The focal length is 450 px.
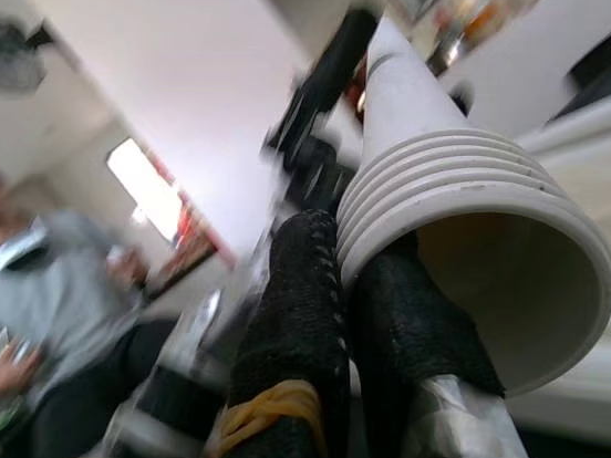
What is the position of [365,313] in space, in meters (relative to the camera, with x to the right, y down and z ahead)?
(0.009, 0.013, 0.067)

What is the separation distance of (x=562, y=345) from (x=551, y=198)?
32 mm

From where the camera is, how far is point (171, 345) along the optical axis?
30.1 cm

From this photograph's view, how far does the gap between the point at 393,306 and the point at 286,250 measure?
0.020 metres

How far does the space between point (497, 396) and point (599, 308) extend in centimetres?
3.1

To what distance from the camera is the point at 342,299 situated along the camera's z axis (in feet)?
0.222

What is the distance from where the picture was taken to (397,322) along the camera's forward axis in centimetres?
6.2

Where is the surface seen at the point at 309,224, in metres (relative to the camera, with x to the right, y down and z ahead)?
(0.001, -0.001, 0.081)

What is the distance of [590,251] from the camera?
2.87 inches

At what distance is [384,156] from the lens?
0.087 meters

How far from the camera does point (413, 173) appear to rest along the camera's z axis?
0.078 metres

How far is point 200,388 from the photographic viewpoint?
276mm

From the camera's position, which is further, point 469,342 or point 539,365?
point 539,365

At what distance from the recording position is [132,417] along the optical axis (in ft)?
0.917

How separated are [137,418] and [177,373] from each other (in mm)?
37

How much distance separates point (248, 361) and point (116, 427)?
26.7cm

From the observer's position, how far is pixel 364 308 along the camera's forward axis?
68 millimetres

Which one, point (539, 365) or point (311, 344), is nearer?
point (311, 344)

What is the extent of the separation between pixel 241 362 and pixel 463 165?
4.8 cm

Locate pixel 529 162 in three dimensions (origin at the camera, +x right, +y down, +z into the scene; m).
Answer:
(0.041, -0.012, 0.082)
